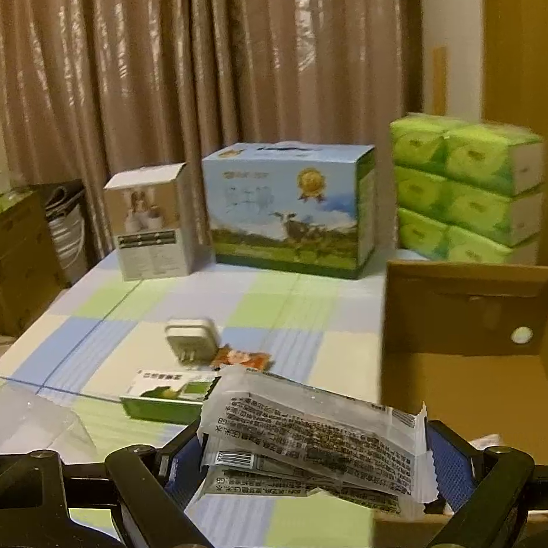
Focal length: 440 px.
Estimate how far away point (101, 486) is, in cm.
8.1
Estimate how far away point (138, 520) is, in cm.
6.6
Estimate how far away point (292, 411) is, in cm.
13.3
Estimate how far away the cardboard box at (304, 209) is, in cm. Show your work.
Actual size ≈ 28.4 cm
Endpoints: (207, 208), (373, 210)
Size in pixels = √((373 − 207)² + (210 − 208)²) = 166 px
Depth = focal length × actual size ÷ size in pixels = 440 × 28.4 ÷ 166 = 75.3 cm
